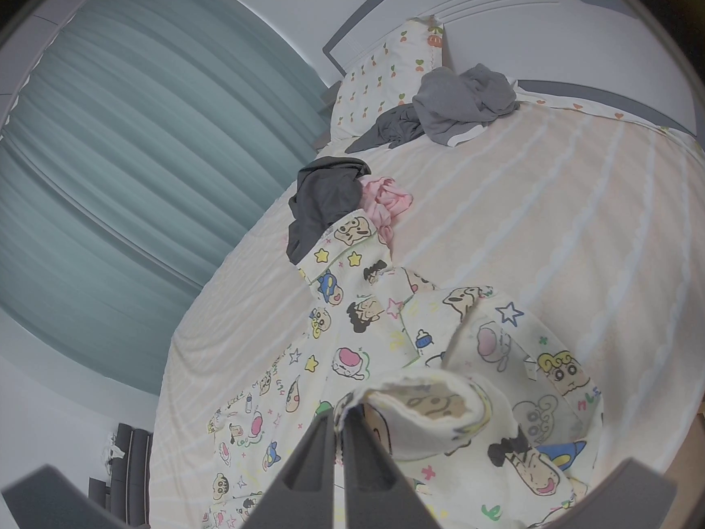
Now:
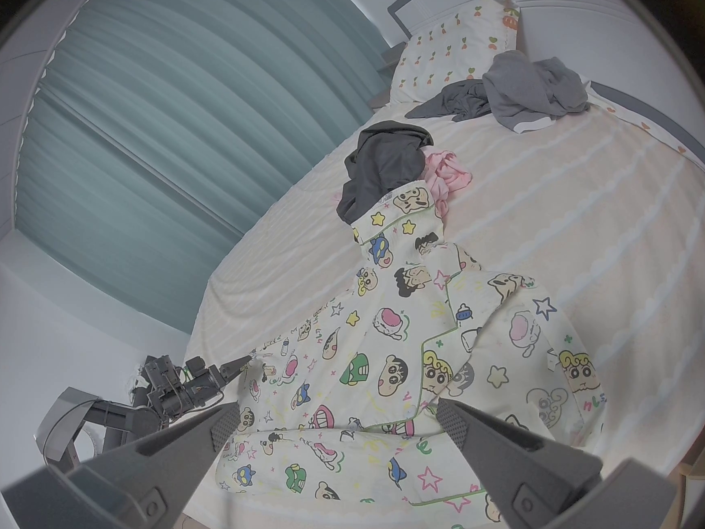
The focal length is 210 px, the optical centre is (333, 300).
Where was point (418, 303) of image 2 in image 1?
[375, 336]
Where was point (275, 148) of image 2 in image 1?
[227, 198]
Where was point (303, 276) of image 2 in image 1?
[260, 324]
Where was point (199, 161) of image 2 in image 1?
[154, 215]
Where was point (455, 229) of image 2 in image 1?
[403, 252]
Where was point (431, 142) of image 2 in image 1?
[368, 172]
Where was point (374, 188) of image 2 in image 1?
[316, 225]
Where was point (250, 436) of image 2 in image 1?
[226, 504]
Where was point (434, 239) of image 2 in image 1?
[383, 266]
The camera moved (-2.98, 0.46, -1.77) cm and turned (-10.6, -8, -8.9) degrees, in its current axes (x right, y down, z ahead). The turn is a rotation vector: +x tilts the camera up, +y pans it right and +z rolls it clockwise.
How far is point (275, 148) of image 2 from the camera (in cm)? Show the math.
Match in image 1: (227, 198)
Lens distortion: too large to triangulate
Estimated depth ≈ 115.7 cm
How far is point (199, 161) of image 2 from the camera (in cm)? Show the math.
Match in image 1: (154, 215)
Lens distortion: too large to triangulate
Estimated depth ≈ 109.9 cm
